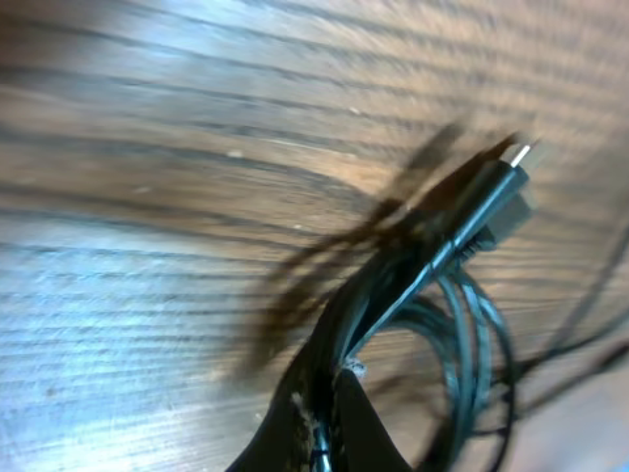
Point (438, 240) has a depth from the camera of 12 cm.
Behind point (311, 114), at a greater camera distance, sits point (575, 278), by 11 cm.
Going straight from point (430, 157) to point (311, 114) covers 4 cm.
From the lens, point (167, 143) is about 8 cm away.
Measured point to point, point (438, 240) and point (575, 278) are 12 cm apart.
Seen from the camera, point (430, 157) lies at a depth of 11 cm.
